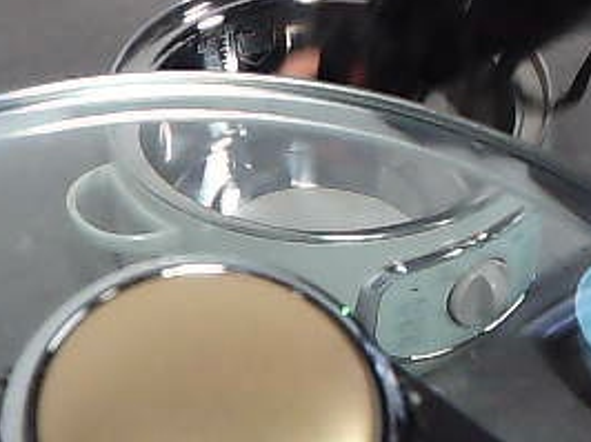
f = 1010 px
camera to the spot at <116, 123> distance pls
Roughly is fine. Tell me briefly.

Around 18 cm.

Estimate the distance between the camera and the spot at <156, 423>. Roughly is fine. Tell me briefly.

Maybe 10 cm.

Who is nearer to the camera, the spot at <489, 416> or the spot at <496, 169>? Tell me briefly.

It's the spot at <496, 169>.

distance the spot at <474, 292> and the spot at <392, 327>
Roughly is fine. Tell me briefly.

4 cm or so.

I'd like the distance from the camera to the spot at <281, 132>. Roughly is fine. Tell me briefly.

Depth: 19 cm.

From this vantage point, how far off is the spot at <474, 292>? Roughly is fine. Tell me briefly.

The depth is 49 cm.

